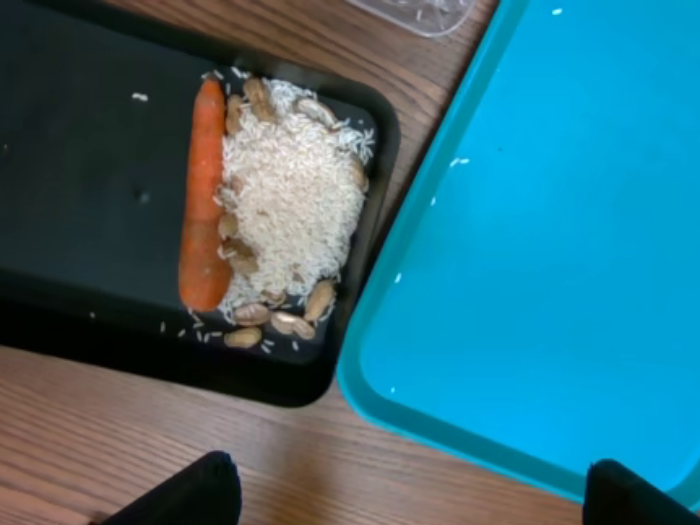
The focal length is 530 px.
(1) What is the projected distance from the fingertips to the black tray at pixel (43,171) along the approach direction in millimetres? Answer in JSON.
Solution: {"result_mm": 225}
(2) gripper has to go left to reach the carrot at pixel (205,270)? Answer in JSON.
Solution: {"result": true}
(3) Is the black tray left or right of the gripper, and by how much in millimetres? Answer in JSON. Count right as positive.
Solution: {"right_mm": -210}
